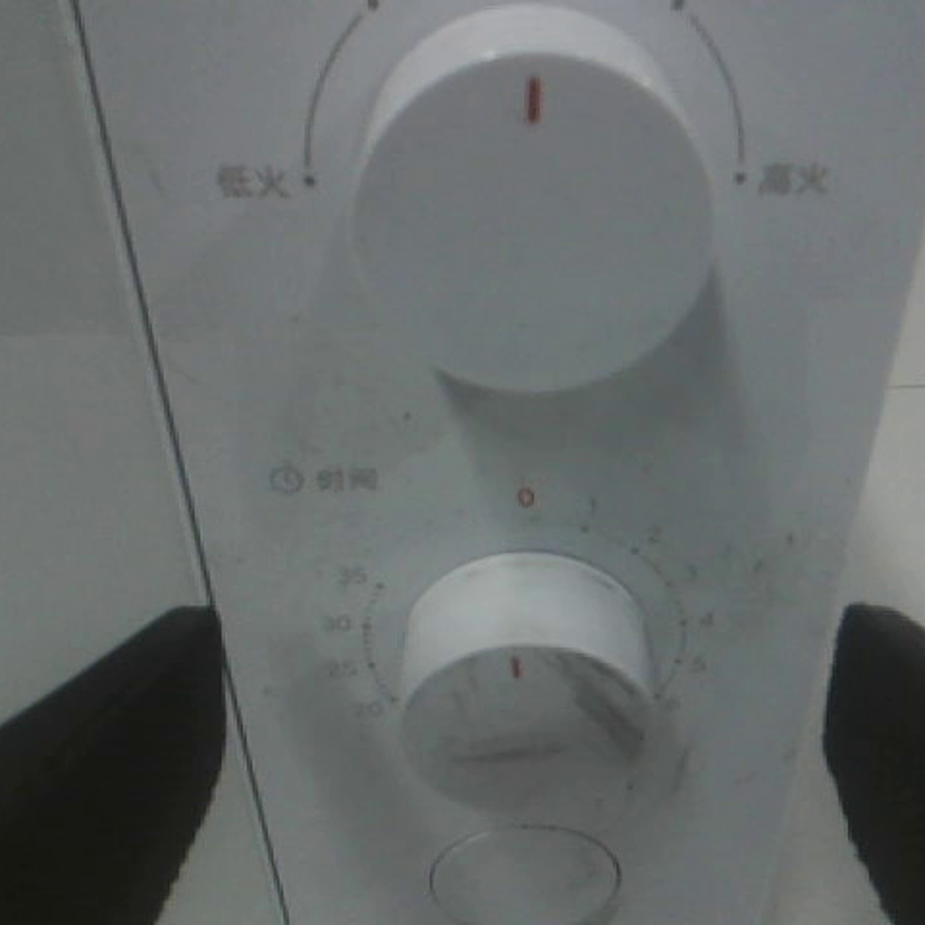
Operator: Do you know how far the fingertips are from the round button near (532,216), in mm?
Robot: 58 mm.
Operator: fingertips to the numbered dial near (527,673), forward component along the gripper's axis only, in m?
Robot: 0.007 m.
